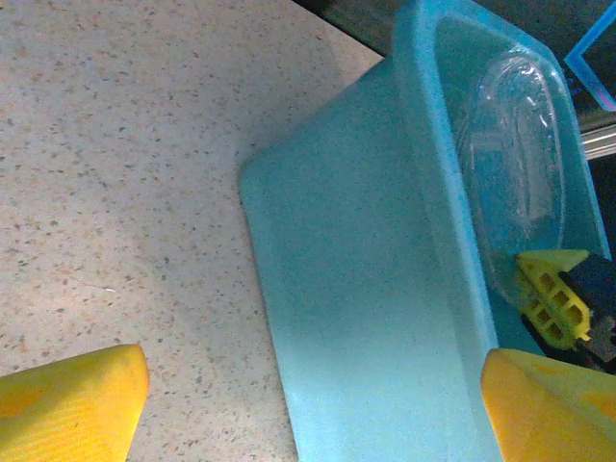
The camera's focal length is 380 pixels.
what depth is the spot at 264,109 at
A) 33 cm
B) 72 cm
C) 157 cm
A) 33 cm
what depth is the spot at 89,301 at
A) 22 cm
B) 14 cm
A) 22 cm
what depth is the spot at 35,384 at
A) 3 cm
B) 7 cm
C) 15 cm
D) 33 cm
B) 7 cm
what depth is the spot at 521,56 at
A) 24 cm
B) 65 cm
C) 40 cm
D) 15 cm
A) 24 cm
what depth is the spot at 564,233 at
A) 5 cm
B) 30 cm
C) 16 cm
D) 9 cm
B) 30 cm
